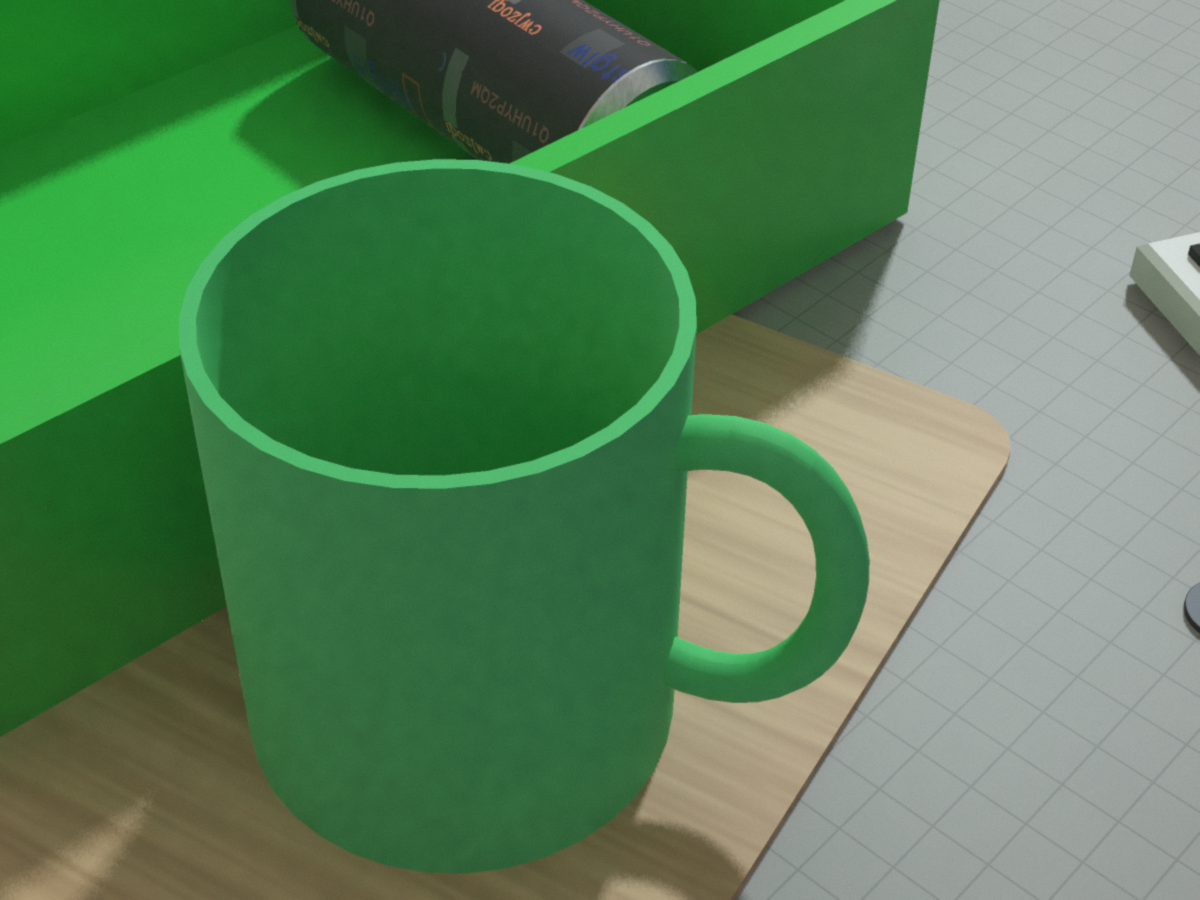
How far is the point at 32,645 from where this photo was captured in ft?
1.29

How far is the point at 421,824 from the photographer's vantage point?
0.37 meters

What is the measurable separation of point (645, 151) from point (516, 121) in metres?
0.07

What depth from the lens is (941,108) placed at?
1.921 ft

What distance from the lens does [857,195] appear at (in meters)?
0.52

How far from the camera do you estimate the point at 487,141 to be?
0.52 metres

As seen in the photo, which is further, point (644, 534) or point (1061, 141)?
point (1061, 141)

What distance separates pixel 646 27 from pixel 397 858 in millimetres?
298

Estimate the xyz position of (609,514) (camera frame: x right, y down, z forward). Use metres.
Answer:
(0.002, 0.011, 0.325)

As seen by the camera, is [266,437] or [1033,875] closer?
[266,437]

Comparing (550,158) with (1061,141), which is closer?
(550,158)

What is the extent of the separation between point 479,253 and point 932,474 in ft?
0.46

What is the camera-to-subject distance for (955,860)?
38.6cm

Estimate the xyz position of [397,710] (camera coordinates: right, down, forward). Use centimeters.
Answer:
(-3.7, 4.7, 34.5)

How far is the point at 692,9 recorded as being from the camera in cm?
56.1

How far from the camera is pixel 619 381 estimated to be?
1.267 feet

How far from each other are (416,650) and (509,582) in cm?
2.3
